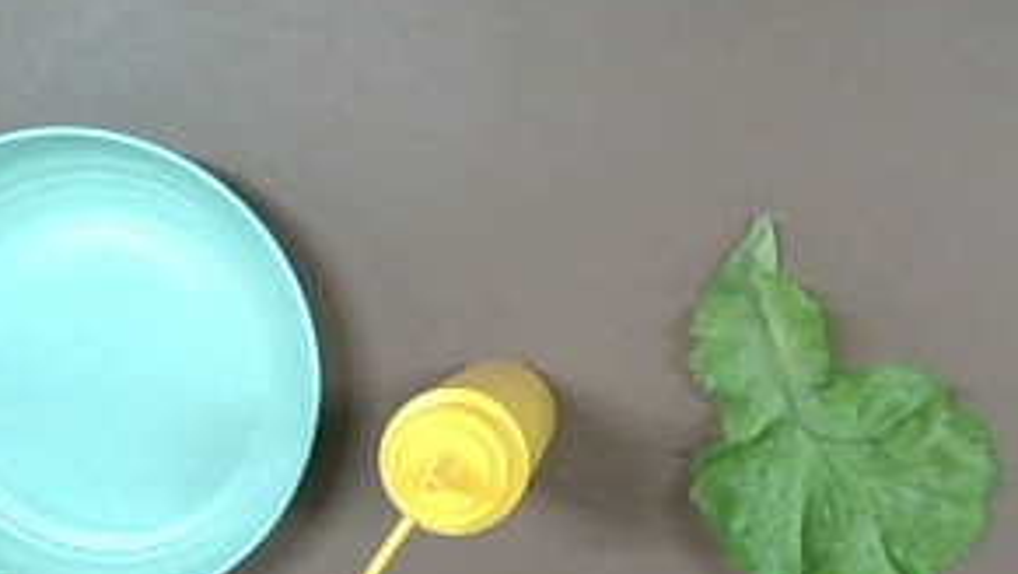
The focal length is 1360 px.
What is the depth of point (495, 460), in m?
0.424
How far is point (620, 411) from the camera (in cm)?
57.1
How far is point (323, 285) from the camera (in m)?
0.565
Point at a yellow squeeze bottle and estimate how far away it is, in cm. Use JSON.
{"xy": [460, 449], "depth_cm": 42.1}
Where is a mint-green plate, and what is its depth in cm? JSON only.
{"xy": [78, 369], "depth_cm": 56.6}
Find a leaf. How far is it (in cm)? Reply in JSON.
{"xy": [841, 491], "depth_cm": 56.4}
